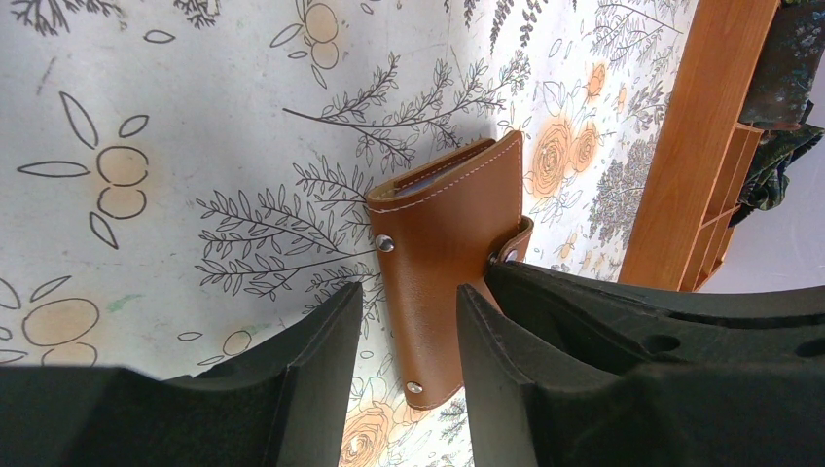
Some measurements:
So if I just push forward from here, do I pass within 1.7in of the small brown leather folding wallet?
Answer:
Yes.
How far ahead along the tool axis is the small brown leather folding wallet from the TCP?
Answer:
0.8in.
